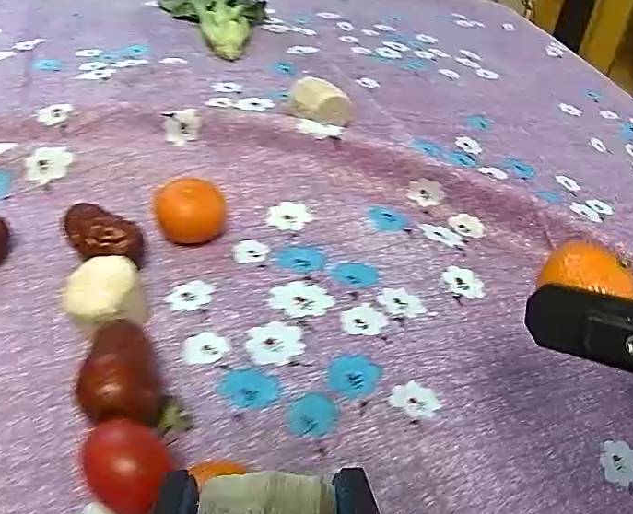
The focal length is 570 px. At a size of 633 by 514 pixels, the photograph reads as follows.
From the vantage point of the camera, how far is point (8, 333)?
0.683 feet

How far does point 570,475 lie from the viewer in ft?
0.656

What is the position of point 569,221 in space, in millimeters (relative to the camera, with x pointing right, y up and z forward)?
(141, 23, 295)

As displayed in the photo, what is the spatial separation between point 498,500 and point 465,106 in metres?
0.342

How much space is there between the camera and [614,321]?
0.426 feet

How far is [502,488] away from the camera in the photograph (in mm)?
191

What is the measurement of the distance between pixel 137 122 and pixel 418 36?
37.2cm

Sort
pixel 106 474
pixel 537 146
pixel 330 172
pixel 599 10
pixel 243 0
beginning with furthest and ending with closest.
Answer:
pixel 599 10, pixel 243 0, pixel 537 146, pixel 330 172, pixel 106 474

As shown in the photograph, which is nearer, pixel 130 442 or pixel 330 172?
pixel 130 442

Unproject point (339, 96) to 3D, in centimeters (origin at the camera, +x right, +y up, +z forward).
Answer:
(1.6, 10.3, 35.4)

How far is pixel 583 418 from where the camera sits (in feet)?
0.733

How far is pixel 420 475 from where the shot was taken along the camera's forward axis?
0.191 meters

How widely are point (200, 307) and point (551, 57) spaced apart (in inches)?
22.98

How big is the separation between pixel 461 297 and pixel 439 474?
99 millimetres

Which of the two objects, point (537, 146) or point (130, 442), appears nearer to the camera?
point (130, 442)

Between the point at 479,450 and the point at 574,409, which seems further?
the point at 574,409

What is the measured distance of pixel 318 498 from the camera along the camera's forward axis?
10.1 centimetres

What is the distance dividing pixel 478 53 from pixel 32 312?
0.525 m

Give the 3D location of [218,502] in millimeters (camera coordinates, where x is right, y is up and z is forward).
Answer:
(-18, -45, 98)

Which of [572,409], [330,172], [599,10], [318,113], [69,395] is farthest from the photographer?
[599,10]

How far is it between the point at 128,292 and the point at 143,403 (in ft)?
0.168

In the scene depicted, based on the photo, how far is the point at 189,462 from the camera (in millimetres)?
179

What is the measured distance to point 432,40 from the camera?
57.5 centimetres
